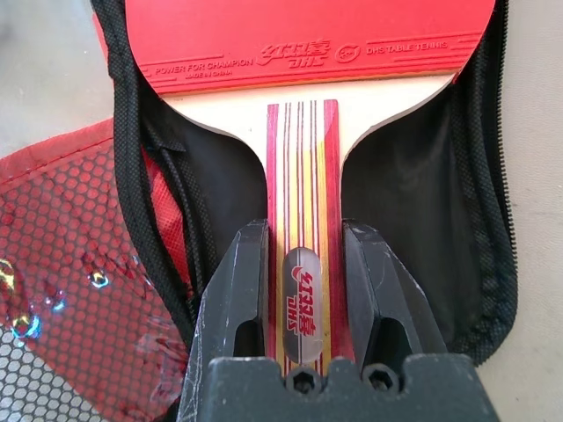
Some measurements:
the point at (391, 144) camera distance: 14.0 cm
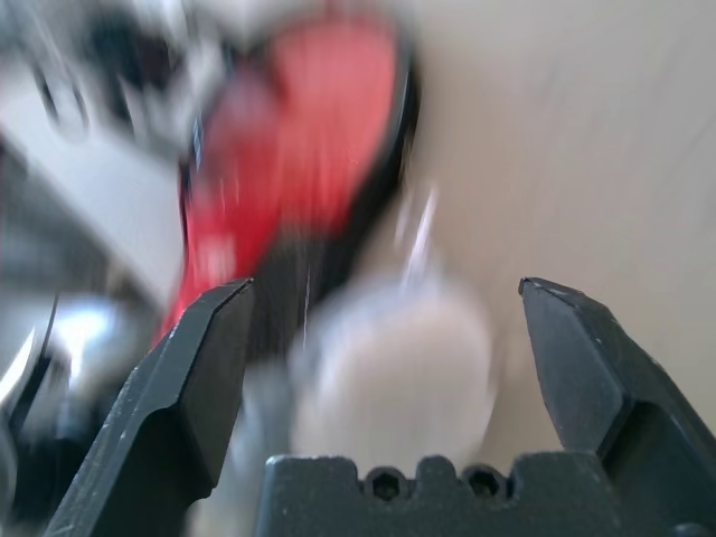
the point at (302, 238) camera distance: 23.9 cm
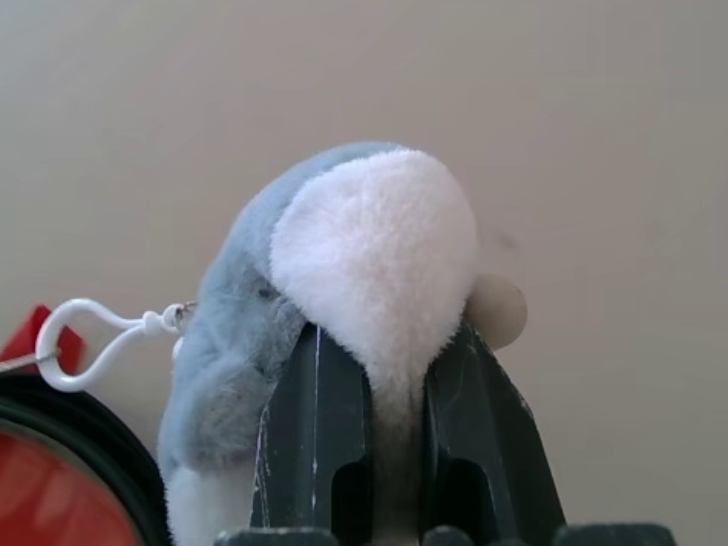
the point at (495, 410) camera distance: 8.7 cm
